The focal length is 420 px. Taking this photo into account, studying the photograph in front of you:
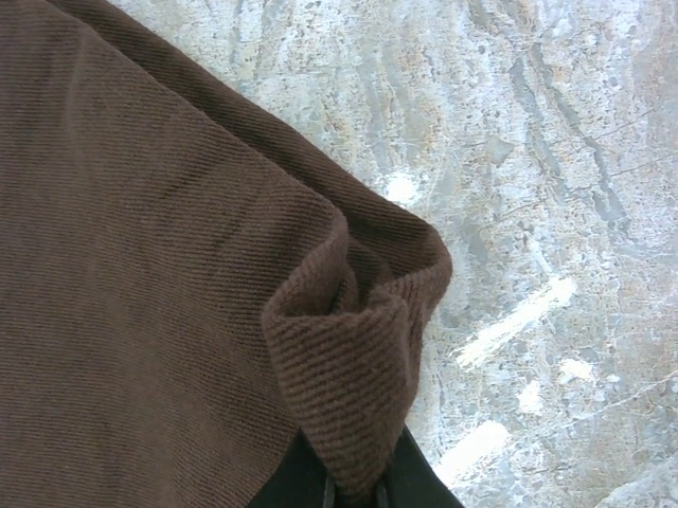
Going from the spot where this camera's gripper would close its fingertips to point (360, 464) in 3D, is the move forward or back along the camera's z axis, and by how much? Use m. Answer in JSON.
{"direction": "back", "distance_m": 0.032}

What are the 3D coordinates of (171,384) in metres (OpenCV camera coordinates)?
(-0.061, 0.046, 0.147)

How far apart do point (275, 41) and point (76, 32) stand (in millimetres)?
71

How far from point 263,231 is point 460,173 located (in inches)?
2.72

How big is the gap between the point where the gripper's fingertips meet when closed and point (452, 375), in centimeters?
5.6

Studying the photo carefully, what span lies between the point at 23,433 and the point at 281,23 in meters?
0.180

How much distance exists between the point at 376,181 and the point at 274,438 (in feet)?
0.299

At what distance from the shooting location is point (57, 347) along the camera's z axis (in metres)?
0.159

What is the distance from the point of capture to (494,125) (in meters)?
0.142

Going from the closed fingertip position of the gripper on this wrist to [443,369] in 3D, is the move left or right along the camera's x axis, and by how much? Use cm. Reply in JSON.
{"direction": "right", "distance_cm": 3.2}

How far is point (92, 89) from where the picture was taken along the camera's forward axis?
14.5cm

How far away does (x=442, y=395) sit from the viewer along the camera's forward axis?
0.139 meters

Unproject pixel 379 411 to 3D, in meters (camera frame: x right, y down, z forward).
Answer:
(0.006, 0.025, 0.068)

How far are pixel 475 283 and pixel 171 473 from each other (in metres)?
0.127

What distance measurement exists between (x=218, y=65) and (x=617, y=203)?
14.6 cm

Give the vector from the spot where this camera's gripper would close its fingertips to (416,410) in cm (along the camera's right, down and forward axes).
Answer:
(2.3, 1.7, 4.4)

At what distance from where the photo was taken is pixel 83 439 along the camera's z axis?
156mm

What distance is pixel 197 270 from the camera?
13.5 centimetres

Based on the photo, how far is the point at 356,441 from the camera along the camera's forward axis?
0.065m

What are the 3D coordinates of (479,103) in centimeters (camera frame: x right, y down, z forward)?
(4.7, -5.2, 14.3)

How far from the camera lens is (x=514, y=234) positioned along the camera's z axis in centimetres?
14.0

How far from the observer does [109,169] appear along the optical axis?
5.76 inches
